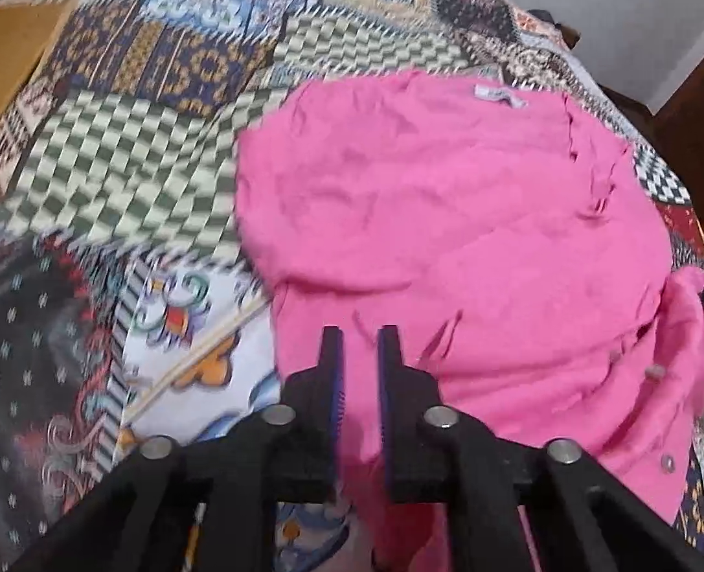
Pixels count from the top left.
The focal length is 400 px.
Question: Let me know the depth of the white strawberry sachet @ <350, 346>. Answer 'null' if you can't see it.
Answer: null

